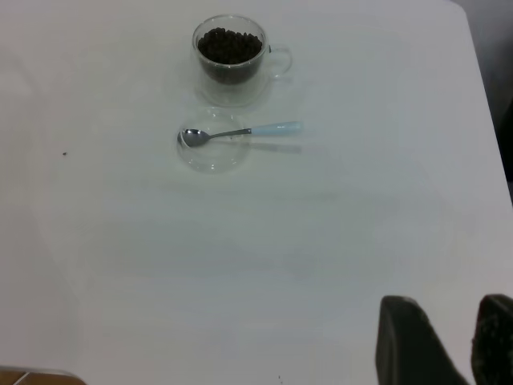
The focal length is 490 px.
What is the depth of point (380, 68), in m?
0.653
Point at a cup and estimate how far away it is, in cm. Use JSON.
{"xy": [227, 84], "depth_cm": 58.9}
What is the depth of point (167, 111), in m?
0.605
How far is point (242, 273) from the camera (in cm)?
50.0
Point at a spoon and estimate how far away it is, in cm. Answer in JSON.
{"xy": [195, 138], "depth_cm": 58.3}
